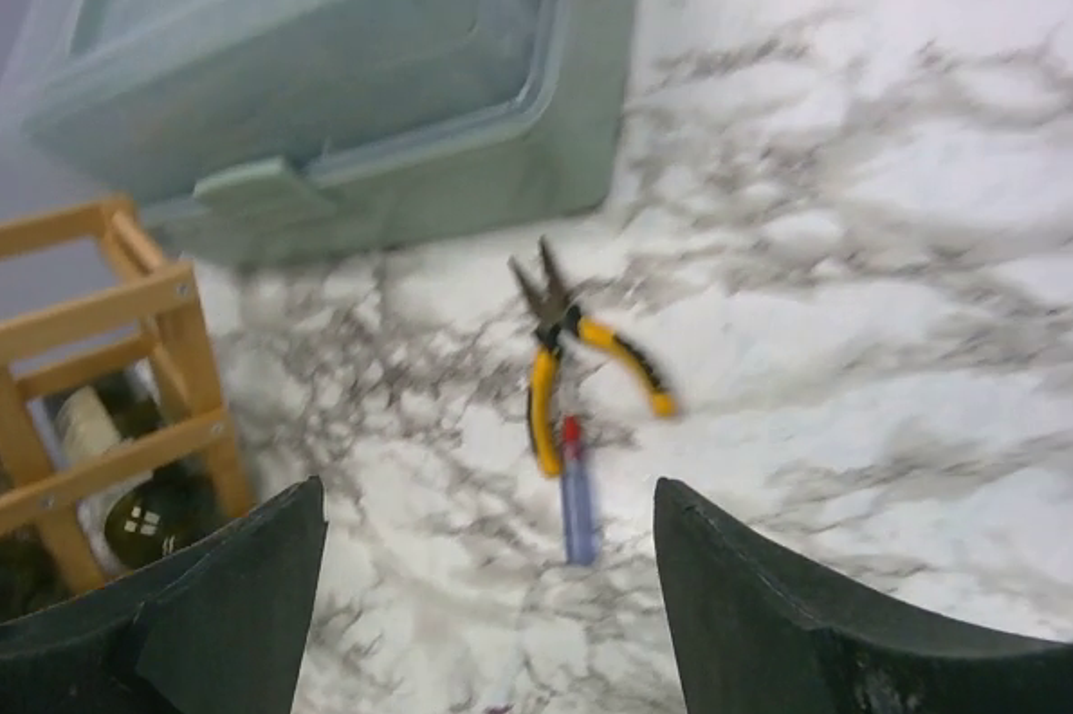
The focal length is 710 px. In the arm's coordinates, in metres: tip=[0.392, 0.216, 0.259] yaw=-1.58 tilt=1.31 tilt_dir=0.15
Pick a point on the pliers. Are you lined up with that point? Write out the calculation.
Pliers: at (554, 307)
Going straight down, the gripper lands at: (760, 610)
Error right in the picture ≈ -0.096 m
Error up in the picture ≈ 0.188 m
Picture right, in the arm's axes = (cos(yaw), sin(yaw)) = (cos(-1.58), sin(-1.58)) = (-0.009, -1.000)
Picture up, in the arm's axes = (-sin(yaw), cos(yaw)) = (1.000, -0.009)
Move = error right × picture right + error up × picture up = -0.096 × (-0.009, -1.000) + 0.188 × (1.000, -0.009) = (0.189, 0.094) m
Goal = tip + move = (0.392, 0.216) + (0.189, 0.094) = (0.581, 0.310) m
Length of the move = √(0.189² + 0.094²) = 0.211 m
Lined up (within 0.02 m)? 0.211 ≥ 0.02, so no
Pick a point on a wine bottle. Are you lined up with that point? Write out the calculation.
Wine bottle: at (154, 514)
Going straight down, the gripper lands at: (760, 610)
Error right in the picture ≈ -0.348 m
Error up in the picture ≈ 0.073 m
Picture right, in the arm's axes = (cos(yaw), sin(yaw)) = (cos(-1.58), sin(-1.58)) = (-0.009, -1.000)
Picture up, in the arm's axes = (-sin(yaw), cos(yaw)) = (1.000, -0.009)
Move = error right × picture right + error up × picture up = -0.348 × (-0.009, -1.000) + 0.073 × (1.000, -0.009) = (0.076, 0.347) m
Goal = tip + move = (0.392, 0.216) + (0.076, 0.347) = (0.468, 0.563) m
Length of the move = √(0.076² + 0.347²) = 0.355 m
Lined up (within 0.02 m)? 0.355 ≥ 0.02, so no
